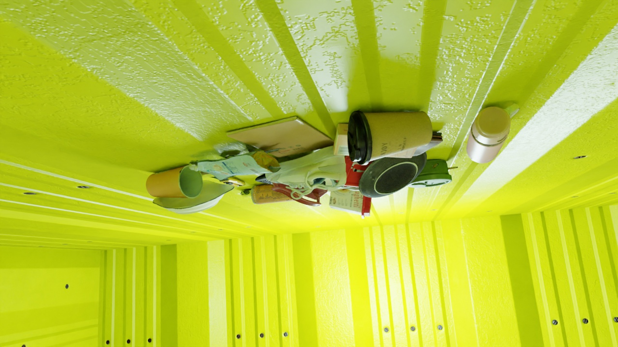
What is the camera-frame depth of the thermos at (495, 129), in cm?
84.6
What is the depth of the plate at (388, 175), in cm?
104.6
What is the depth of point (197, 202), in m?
1.06
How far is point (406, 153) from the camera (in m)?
0.83
